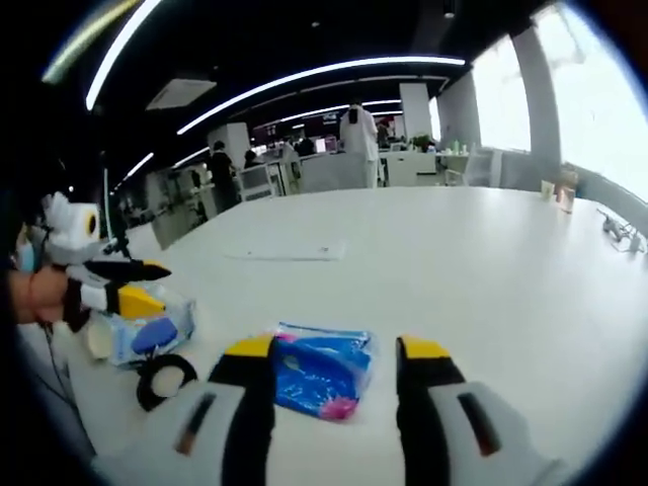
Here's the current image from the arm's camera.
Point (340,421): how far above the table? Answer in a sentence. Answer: It's 0.0 inches up.
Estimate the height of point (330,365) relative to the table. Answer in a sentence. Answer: It's 0.9 inches up.
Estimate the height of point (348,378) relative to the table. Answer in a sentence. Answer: It's 0.7 inches up.
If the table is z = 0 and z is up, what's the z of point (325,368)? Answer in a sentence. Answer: Its height is 0.7 inches.
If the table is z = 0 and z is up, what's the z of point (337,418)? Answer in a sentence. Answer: It's 0.0 inches up.
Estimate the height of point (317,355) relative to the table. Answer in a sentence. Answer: Its height is 1.1 inches.
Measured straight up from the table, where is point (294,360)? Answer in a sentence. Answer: Its height is 0.7 inches.
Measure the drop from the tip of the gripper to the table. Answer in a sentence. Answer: The drop is 4.0 inches.
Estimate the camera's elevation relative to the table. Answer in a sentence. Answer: It's 8.3 inches up.
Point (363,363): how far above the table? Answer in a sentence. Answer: Its height is 1.3 inches.
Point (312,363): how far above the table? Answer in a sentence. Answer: Its height is 0.7 inches.
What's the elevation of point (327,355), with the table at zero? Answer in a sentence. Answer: Its height is 1.2 inches.
